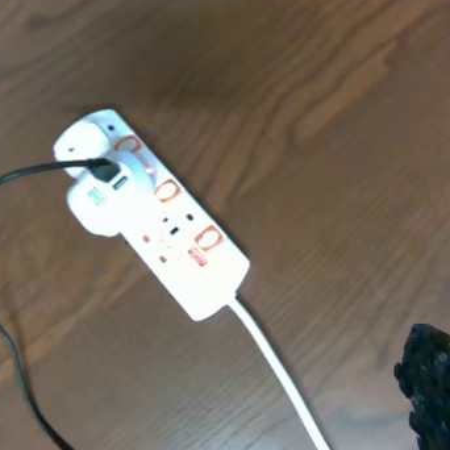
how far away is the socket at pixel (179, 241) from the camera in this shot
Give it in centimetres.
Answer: 35.5
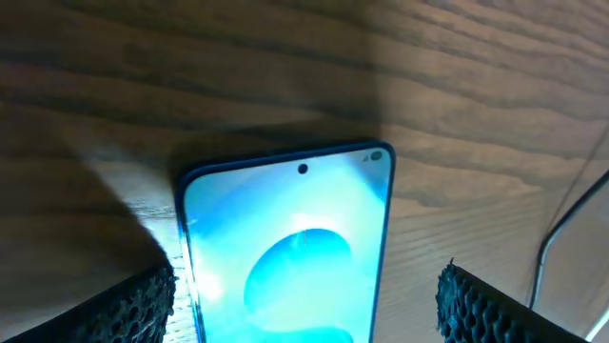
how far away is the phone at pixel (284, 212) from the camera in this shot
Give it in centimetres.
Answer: 9.9
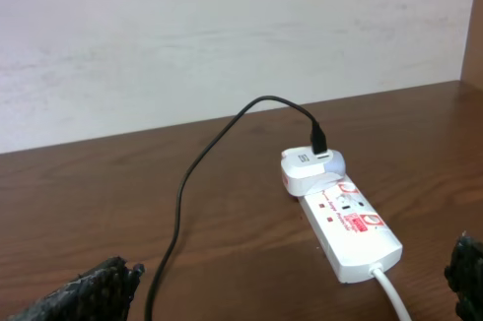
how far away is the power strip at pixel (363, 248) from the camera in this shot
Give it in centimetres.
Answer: 28.6
